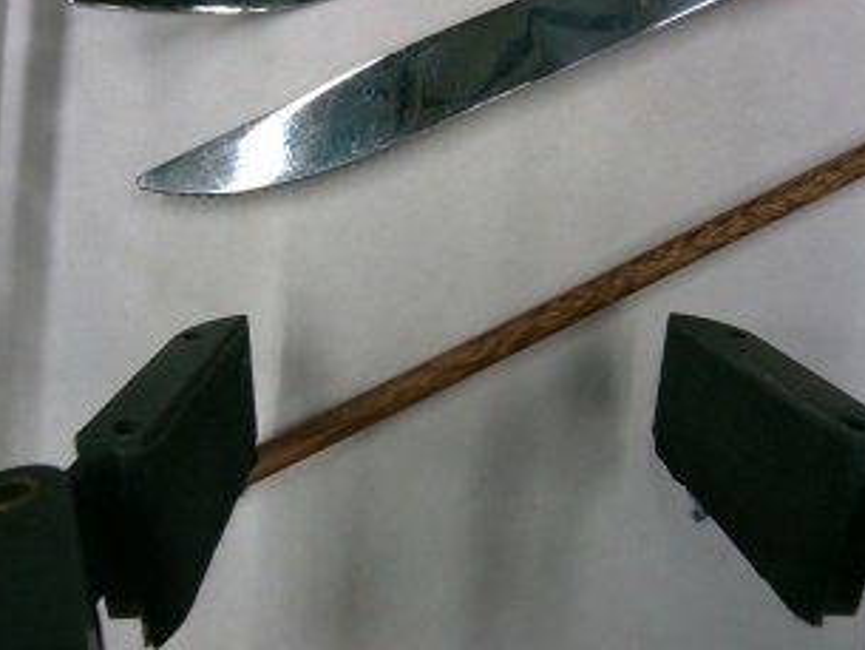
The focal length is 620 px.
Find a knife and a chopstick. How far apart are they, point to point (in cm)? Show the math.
Knife: pixel (582, 18), depth ≈ 10.8 cm
Chopstick: pixel (605, 288), depth ≈ 11.2 cm
Offset in the image plane ≈ 4.8 cm
Depth offset = 11.2 − 10.8 = 0.4 cm
Distance = √(offset in the image plane² + depth offset²) = √(4.8² + 0.4²) = 4.8 cm
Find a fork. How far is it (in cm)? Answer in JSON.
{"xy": [231, 4], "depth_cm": 11.4}
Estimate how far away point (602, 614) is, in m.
0.116
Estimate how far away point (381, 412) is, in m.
0.116
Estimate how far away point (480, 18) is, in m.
0.109
